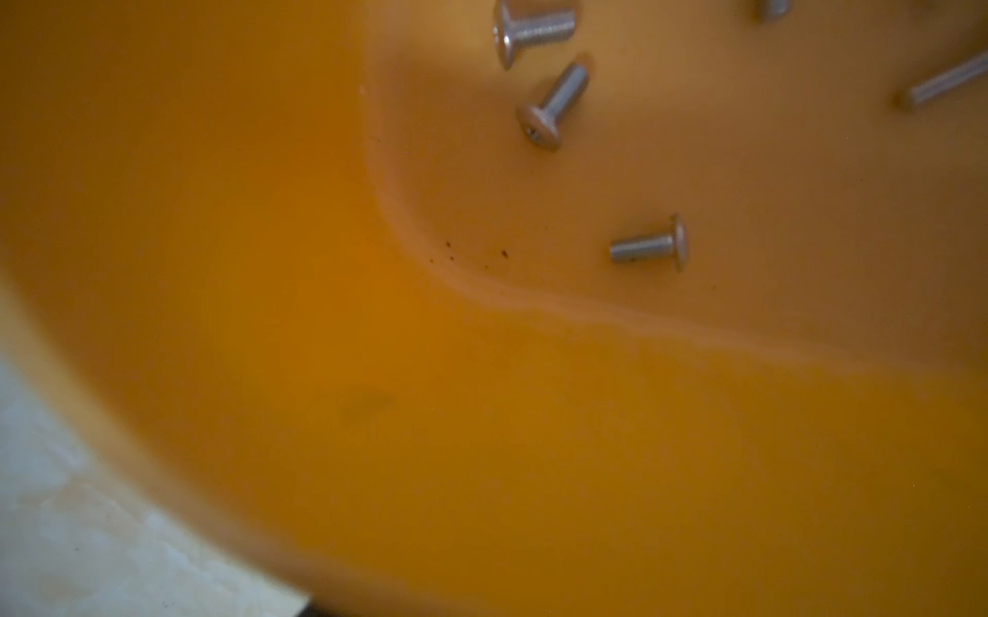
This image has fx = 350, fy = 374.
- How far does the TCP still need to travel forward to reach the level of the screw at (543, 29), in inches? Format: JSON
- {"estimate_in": 1.1}
